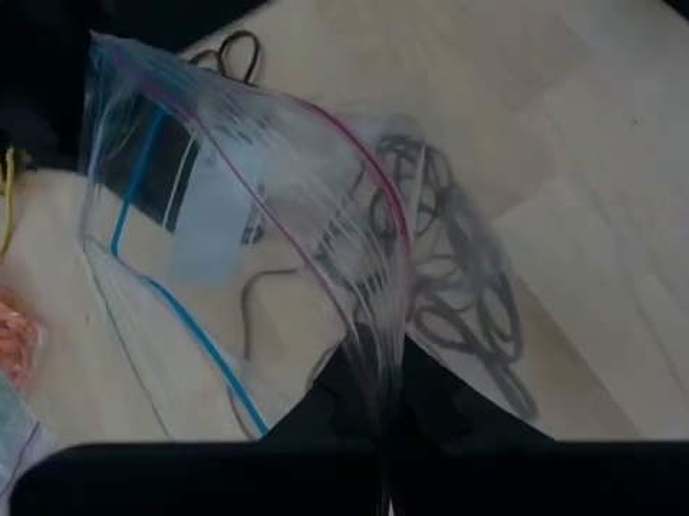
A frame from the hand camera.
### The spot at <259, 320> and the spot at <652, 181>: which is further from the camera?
the spot at <259, 320>

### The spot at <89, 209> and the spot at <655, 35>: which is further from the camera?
the spot at <89, 209>

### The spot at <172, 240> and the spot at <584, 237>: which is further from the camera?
the spot at <172, 240>

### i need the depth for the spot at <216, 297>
297 mm

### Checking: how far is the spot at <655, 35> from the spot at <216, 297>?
266 mm

